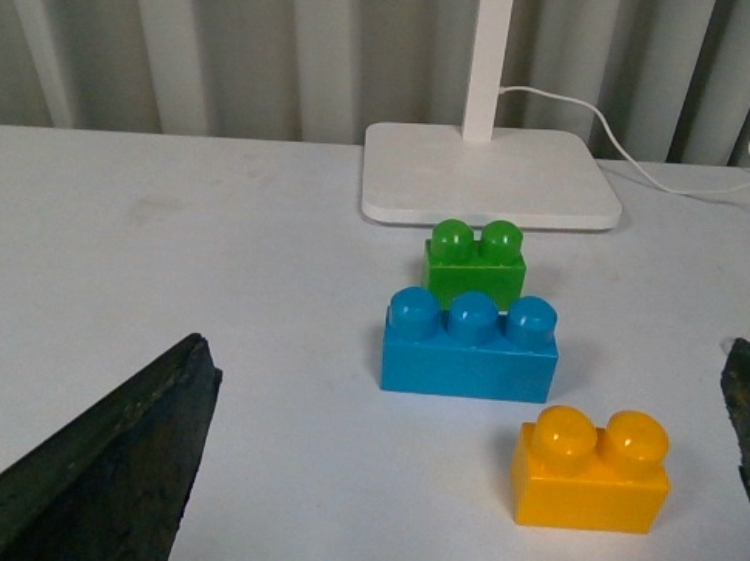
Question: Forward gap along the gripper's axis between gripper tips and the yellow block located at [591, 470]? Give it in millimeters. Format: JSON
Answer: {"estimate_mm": 104}

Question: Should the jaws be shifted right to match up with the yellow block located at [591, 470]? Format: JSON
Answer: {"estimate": true}

